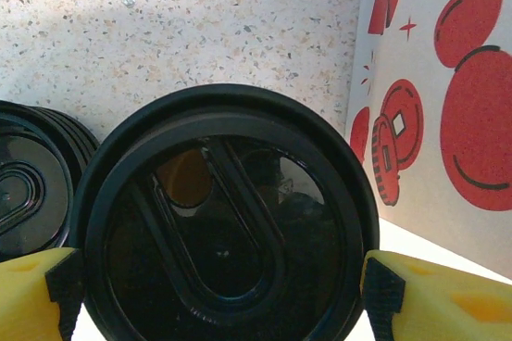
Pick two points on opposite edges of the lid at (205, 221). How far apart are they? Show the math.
Actual size ≈ 8.2 cm
Endpoints: (72, 221), (377, 221)
Apparent size = 377 − 72 = 305 px
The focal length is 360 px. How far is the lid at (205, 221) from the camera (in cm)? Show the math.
Depth = focal length × actual size ÷ apparent size = 360 × 8.2 ÷ 305 = 9.7 cm
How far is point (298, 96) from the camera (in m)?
0.212
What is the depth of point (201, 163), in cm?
9.4
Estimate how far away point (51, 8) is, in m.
0.216
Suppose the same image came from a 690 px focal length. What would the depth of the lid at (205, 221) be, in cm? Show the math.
Depth = focal length × actual size ÷ apparent size = 690 × 8.2 ÷ 305 = 18.6 cm
